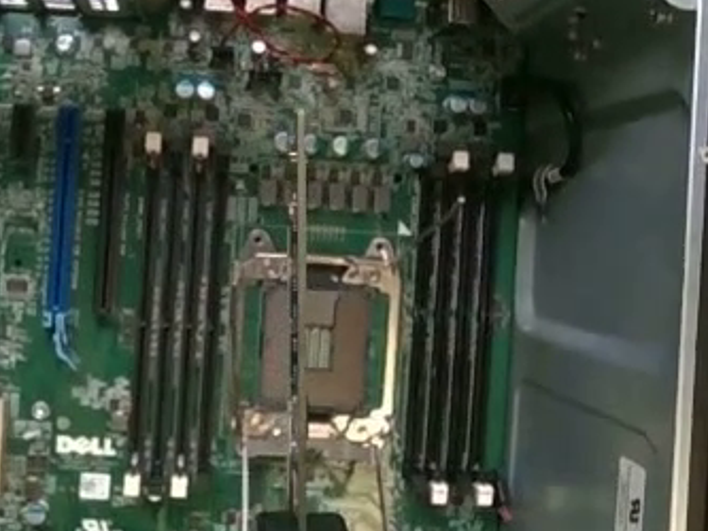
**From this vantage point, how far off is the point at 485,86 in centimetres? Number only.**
39.8

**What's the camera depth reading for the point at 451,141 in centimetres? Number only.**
39.2

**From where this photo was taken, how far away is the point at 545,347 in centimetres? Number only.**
37.4

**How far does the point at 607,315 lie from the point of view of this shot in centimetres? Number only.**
32.2

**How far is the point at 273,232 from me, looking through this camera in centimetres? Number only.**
38.1

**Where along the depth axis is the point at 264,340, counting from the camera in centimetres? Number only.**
38.0

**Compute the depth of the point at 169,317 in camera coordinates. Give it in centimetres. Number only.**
37.1

